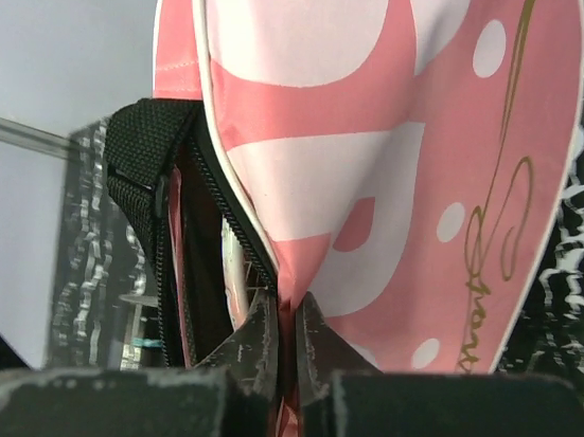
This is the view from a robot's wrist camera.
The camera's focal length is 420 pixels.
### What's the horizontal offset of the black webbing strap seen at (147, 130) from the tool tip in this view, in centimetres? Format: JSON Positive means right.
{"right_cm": -4.0}

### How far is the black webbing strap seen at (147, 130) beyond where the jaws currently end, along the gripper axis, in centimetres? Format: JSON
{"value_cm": 2.1}

